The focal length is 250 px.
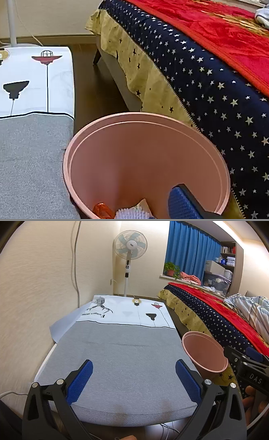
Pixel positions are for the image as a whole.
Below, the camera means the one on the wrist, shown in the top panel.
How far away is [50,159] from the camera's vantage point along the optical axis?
326 mm

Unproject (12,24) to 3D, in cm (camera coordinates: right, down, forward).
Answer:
(-70.8, -53.3, 131.8)

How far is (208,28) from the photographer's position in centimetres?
53.7

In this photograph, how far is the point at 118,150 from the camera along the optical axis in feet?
1.506

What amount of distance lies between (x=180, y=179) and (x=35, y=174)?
27.4 cm

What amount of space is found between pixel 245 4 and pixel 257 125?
2.065m

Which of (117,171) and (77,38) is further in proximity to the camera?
(77,38)

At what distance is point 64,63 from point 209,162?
40.7 cm

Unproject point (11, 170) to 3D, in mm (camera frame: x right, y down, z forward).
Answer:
(-161, 82, 294)

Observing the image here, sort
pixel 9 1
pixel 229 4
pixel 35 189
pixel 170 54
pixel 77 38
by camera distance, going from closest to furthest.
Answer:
pixel 35 189 < pixel 170 54 < pixel 9 1 < pixel 77 38 < pixel 229 4

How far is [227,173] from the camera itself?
1.145 feet

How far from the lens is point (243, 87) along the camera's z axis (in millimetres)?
347

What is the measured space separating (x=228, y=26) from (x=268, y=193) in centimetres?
40.5

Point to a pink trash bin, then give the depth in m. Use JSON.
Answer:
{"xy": [148, 175], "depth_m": 0.498}

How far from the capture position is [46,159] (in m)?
0.325

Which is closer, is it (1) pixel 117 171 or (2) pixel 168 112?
(1) pixel 117 171

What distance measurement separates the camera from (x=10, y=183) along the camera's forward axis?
27.4 centimetres

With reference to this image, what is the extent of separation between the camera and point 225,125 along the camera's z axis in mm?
372
